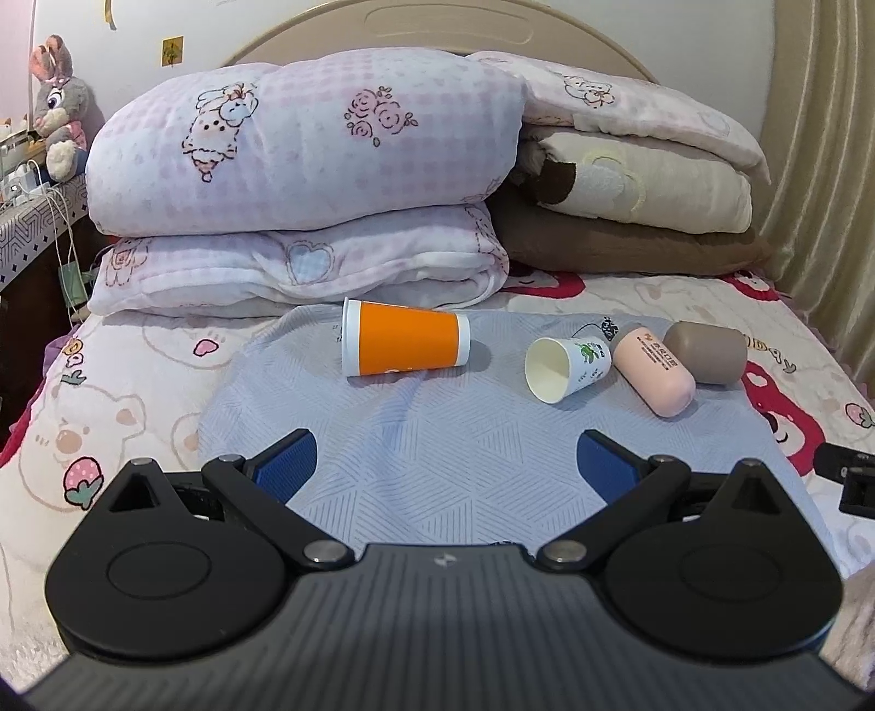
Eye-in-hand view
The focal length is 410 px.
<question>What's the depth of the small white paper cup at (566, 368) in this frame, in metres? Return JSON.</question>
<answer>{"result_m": 0.395}</answer>
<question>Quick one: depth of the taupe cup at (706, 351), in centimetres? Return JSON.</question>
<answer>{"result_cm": 41.8}</answer>
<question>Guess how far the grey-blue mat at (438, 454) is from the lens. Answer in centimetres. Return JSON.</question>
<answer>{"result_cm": 37.1}</answer>
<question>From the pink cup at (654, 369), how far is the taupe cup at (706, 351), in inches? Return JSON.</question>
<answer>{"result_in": 3.6}</answer>
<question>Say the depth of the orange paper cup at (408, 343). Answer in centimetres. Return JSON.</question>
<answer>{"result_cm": 42.6}</answer>
